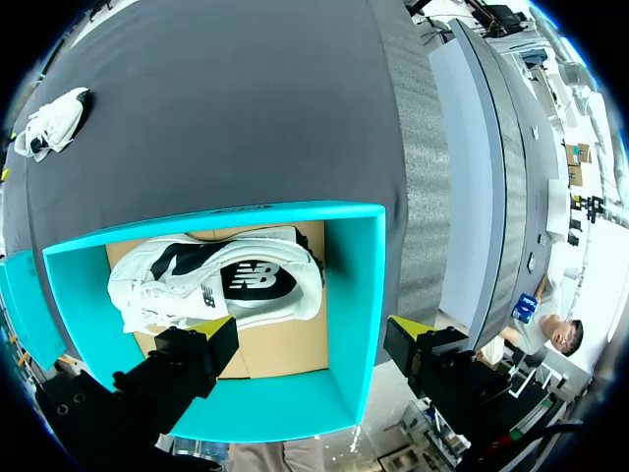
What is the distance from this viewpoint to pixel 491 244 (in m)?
0.472

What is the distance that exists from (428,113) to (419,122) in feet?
0.137

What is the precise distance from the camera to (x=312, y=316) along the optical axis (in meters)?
0.162

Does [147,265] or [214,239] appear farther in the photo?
[214,239]

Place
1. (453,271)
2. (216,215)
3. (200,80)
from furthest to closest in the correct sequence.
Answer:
1. (453,271)
2. (200,80)
3. (216,215)

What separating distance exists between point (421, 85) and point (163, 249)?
497mm

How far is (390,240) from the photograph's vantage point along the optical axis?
0.310 meters

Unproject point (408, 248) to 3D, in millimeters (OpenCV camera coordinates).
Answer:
(161, 12, 326)

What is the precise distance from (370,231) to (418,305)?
0.968 feet

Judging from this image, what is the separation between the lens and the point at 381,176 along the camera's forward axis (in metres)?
0.287

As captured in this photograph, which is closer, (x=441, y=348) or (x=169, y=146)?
(x=441, y=348)

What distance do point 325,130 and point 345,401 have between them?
0.401 m

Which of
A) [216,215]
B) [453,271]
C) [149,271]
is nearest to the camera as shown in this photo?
[216,215]

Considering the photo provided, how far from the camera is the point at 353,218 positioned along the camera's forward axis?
18.4cm

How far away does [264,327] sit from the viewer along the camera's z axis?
0.287 meters

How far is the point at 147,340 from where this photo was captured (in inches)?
9.65

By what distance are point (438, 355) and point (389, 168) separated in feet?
0.929

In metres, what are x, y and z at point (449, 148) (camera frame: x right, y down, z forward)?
(0.488, -0.329, 0.572)

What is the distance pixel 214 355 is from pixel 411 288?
1.161 ft

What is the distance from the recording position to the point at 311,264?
0.594 feet

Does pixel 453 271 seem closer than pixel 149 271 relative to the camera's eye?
No

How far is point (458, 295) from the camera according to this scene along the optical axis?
2.070 ft

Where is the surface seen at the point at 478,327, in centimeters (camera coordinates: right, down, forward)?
(58.5, 30.8, 51.3)
